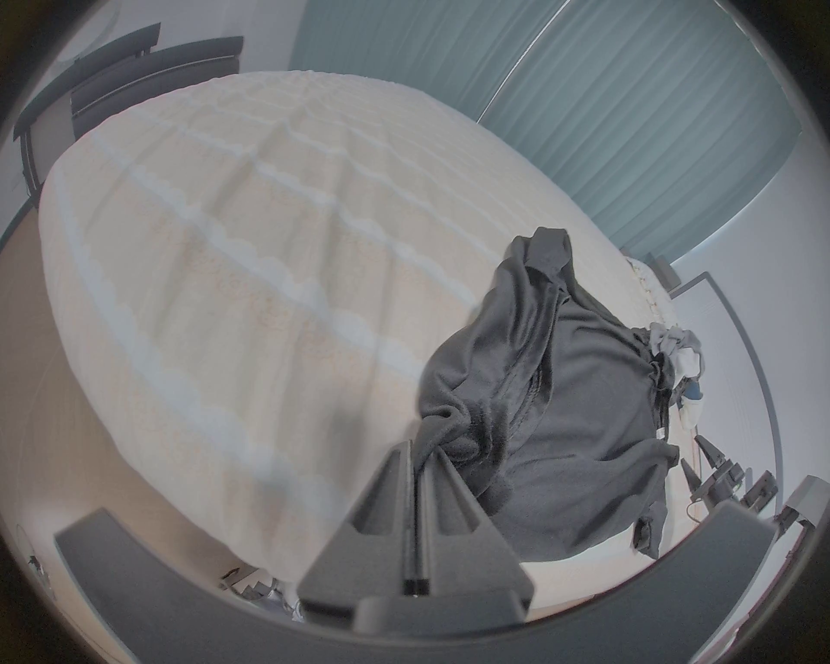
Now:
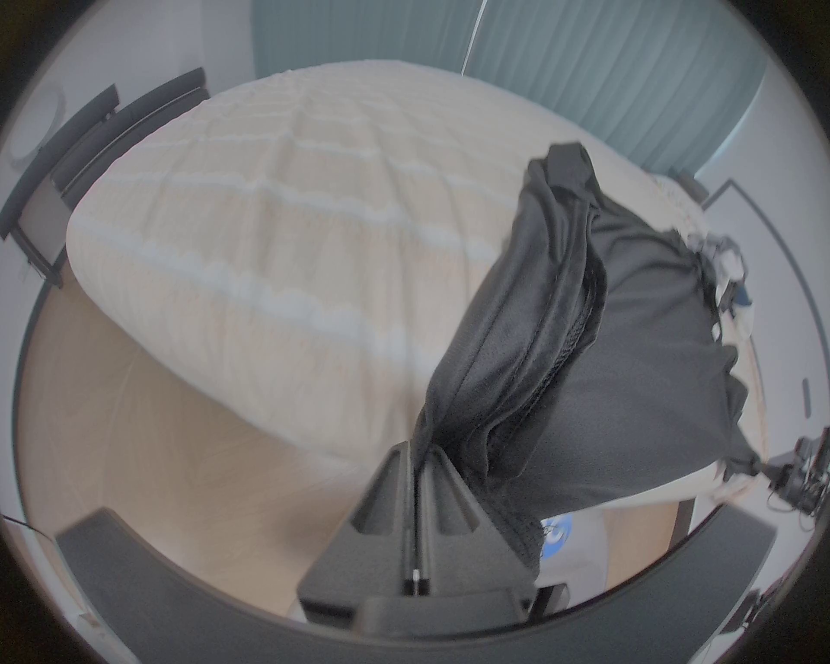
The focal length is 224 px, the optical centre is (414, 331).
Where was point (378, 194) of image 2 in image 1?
[307, 259]
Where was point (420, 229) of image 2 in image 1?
[336, 318]
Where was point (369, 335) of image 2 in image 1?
[242, 442]
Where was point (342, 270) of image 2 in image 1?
[232, 357]
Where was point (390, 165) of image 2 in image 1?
[340, 220]
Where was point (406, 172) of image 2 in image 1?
[354, 233]
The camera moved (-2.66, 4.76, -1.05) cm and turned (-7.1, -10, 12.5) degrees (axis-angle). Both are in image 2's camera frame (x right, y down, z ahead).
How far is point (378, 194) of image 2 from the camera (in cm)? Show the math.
Match in image 1: (307, 259)
Lens distortion: too large to triangulate
Depth by eye ≈ 13.8 cm
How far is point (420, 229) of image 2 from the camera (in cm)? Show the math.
Match in image 1: (336, 318)
Lens distortion: small
Corrected for the turn = (336, 318) rotated by (7.1, 10, -12.5) degrees = (373, 304)
Parallax in y = 304 - 229 = 75 px
Pixels from centre = 304 - 331 = -27 px
Depth = (focal length · move down - pixels from centre · move ahead) / parallax = (224 · 4.76 - (-27) · (-1.05)) / 75 = (1066.24 - 28.35) / 75 = 1037.89 / 75 = 13.8 cm
